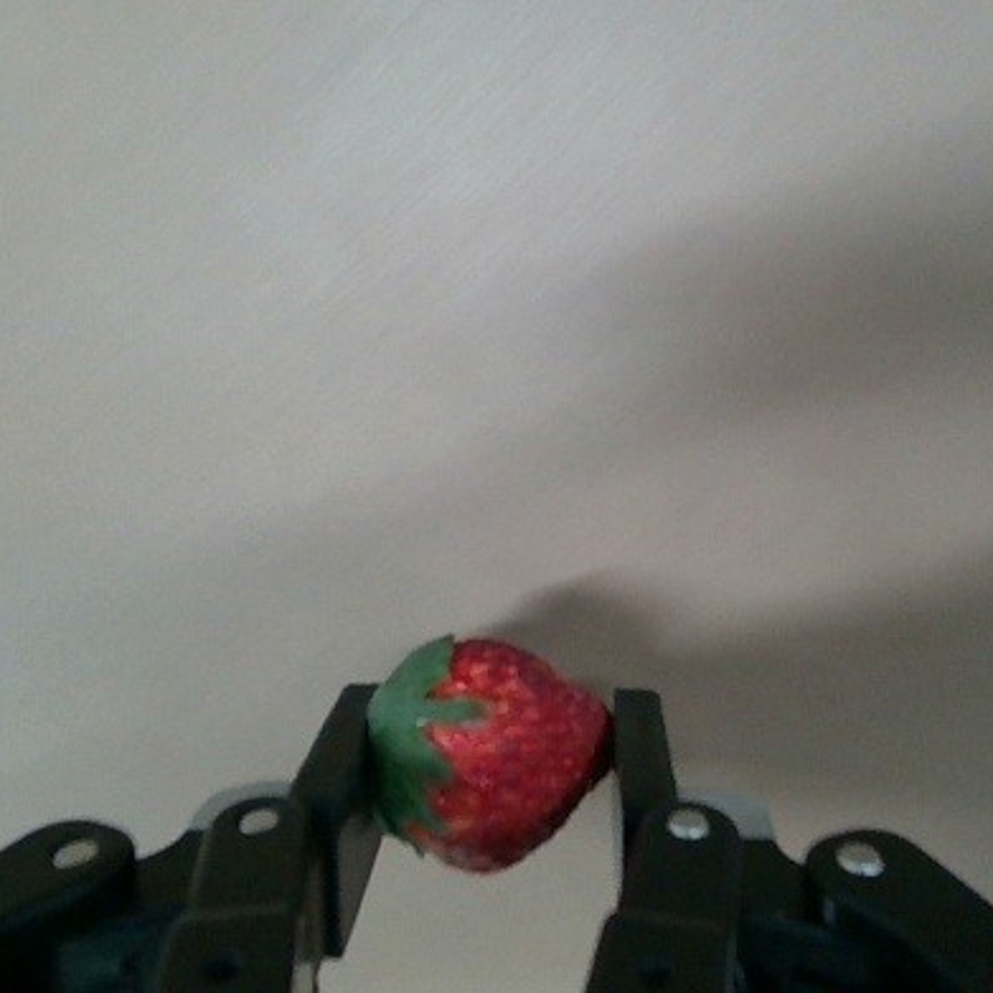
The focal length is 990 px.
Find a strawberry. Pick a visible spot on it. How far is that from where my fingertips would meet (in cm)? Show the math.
Where the fingertips would meet: pixel (505, 745), depth ≈ 16.4 cm
Strawberry: pixel (488, 740), depth ≈ 12.6 cm
Ahead = object depth − fingertip depth = 12.6 − 16.4 = -3.8 cm
Right of the fingertips ≈ 0.0 cm
Down from the fingertips ≈ -1.4 cm
Distance = √(ahead² + right² + down²) = √((-3.8)² + 0.0² + (-1.4)²) = 4.0 cm
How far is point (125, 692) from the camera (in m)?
0.198
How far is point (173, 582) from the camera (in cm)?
19.1
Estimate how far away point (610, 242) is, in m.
0.160
